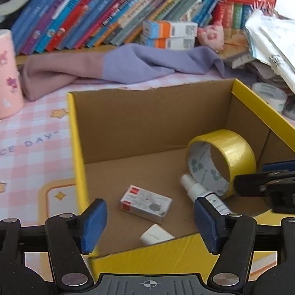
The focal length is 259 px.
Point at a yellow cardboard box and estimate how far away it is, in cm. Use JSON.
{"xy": [78, 159], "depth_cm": 20.7}
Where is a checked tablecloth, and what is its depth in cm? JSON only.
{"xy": [22, 159], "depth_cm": 36.7}
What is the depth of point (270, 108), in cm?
29.5
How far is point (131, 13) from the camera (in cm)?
65.1
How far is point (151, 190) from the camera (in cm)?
33.7
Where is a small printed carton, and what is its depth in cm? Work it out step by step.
Pixel: (145, 203)
Opposite edges: (123, 196), (167, 212)
Size in the image = sqrt((167 - 123)^2 + (212 - 196)^2) = 47 px
Physical size ≈ 5.7 cm
Depth = focal length * physical size / size in the image = 259 * 5.7 / 47 = 31.4 cm
